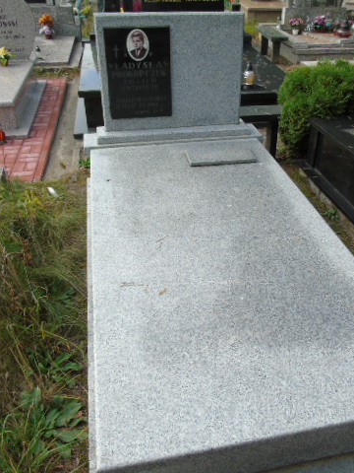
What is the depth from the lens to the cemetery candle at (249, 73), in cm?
495.8
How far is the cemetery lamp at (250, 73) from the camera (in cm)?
495.8
